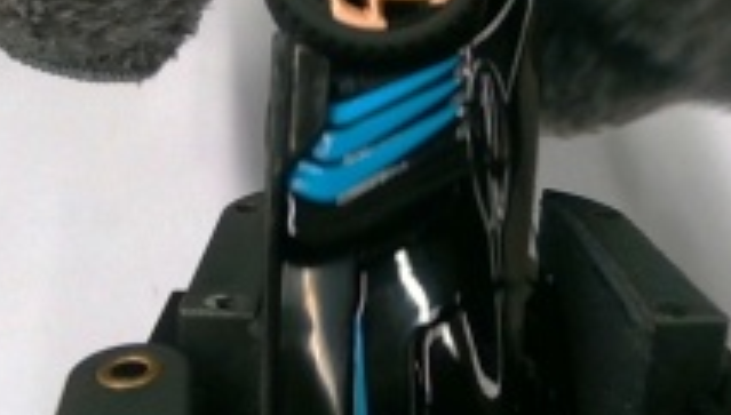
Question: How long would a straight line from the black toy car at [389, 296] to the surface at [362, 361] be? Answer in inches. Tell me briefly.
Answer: My estimate is 0.3 inches.

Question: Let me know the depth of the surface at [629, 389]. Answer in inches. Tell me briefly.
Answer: Its depth is about 2.8 inches.

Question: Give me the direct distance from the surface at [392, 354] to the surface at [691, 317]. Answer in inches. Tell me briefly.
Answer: About 1.1 inches.

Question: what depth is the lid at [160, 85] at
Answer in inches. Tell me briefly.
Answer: I don't see the lid anywhere in the frame.

